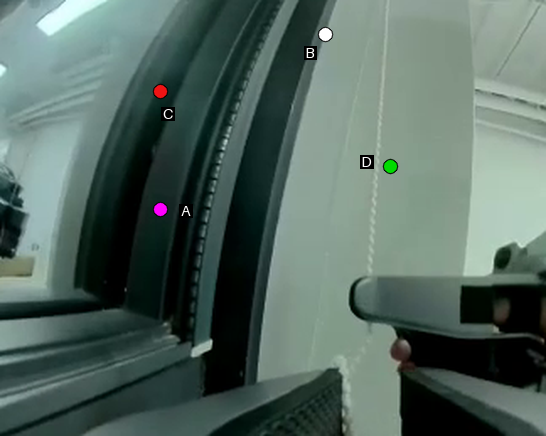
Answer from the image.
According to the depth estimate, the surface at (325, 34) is 363 millimetres from the camera.
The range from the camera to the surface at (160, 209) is 279 millimetres.
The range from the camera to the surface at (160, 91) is 319 millimetres.
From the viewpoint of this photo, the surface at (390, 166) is 281 millimetres away.
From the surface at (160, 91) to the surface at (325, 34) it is 253 millimetres.
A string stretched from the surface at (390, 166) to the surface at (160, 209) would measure 258 millimetres.
